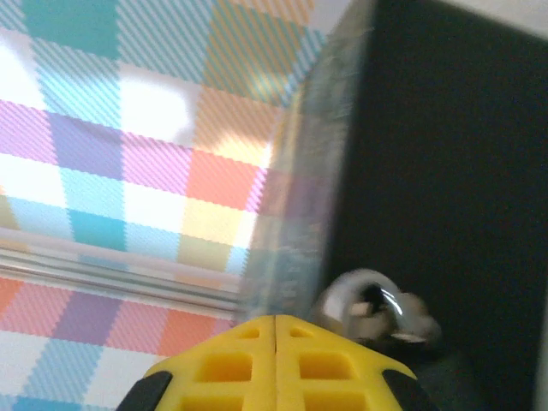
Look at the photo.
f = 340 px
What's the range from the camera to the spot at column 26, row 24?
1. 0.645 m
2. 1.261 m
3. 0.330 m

3. 0.330 m

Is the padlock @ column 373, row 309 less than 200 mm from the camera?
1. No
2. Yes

2. Yes

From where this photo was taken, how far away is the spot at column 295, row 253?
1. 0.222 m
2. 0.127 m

2. 0.127 m

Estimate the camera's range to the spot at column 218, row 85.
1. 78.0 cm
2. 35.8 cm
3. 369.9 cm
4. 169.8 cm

2. 35.8 cm

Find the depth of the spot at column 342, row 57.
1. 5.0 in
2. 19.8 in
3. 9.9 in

1. 5.0 in

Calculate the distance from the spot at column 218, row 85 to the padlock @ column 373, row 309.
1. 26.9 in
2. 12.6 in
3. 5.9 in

2. 12.6 in

